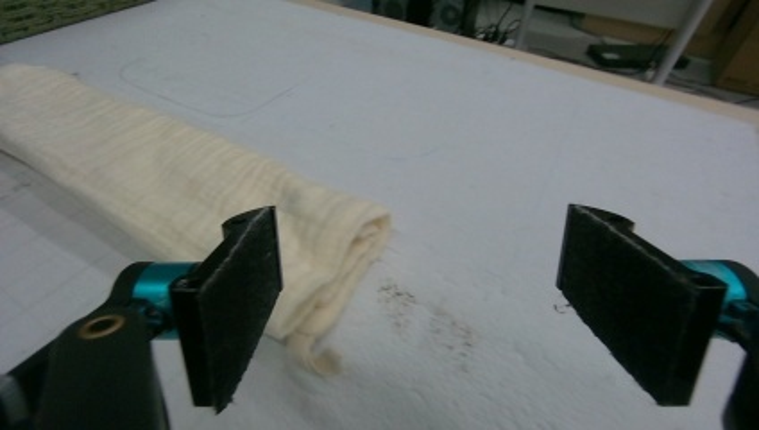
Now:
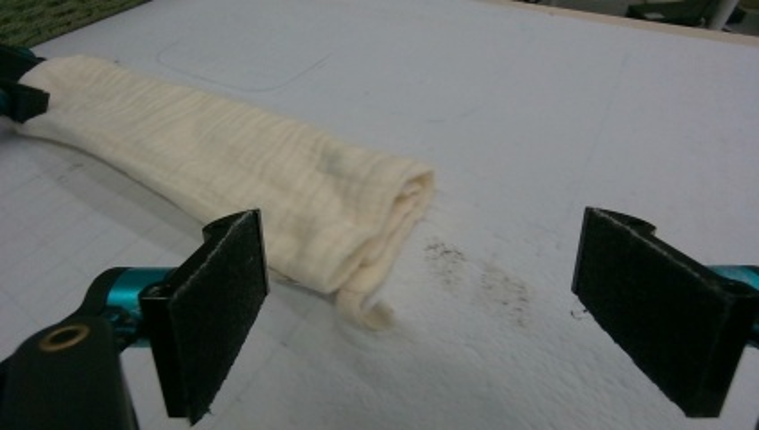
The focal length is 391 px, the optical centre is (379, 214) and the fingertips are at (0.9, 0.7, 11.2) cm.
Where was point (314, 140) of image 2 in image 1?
[275, 177]
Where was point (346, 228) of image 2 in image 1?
[302, 272]
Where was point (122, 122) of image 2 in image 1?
[80, 144]
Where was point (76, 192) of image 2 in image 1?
[21, 214]
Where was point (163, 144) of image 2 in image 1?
[123, 173]
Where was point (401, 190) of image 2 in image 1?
[358, 233]
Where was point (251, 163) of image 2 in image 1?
[211, 199]
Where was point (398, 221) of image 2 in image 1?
[353, 262]
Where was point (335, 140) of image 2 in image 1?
[296, 178]
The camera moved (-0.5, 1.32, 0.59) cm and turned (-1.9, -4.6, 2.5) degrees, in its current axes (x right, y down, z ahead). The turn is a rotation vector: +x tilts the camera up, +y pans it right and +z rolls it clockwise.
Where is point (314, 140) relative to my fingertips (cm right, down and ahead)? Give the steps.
Match in image 1: (275, 177)
Lens distortion: small
Without the rotation = (275, 177) rotated by (1.9, 4.6, -2.5) degrees = (306, 168)
Parallax in y = 168 - 140 = 28 px
Pixels from centre = 168 - 214 = -46 px
Depth = (focal length * move down - pixels from centre * move ahead) / parallax = (391 * 1.32 - (-46) * 0.59) / 28 = (516.12 - (-27.14)) / 28 = 543.26 / 28 = 19.4 cm
Right of the camera = (x - centre x) * depth / focal length = (314 - 379) * 19.4 / 391 = -3.2 cm
Down from the camera = (y - centre y) * depth / focal length = (140 - 214) * 19.4 / 391 = -3.7 cm
From the fingertips = (right, down, depth) - fingertips = (-3.2, -3.7, 19.4) - (0.9, 0.7, 11.2) = (-4.1, -4.4, 8.2) cm
Between the fingers? no
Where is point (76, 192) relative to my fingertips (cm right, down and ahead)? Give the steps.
Match in image 1: (21, 214)
Lens distortion: small
Without the rotation = (21, 214) rotated by (1.9, 4.6, -2.5) degrees = (75, 215)
Parallax in y = 215 - 192 = 23 px
Pixels from centre = 215 - 214 = 1 px
Depth = (focal length * move down - pixels from centre * move ahead) / parallax = (391 * 1.32 - 1 * 0.59) / 23 = (516.12 - 0.59) / 23 = 515.53 / 23 = 22.4 cm
Right of the camera ≈ -17.6 cm
Down from the camera ≈ -1.3 cm
From the fingertips = (right, down, depth) - fingertips = (-17.6, -1.3, 22.4) - (0.9, 0.7, 11.2) = (-18.5, -2.0, 11.2) cm
Between the fingers? no
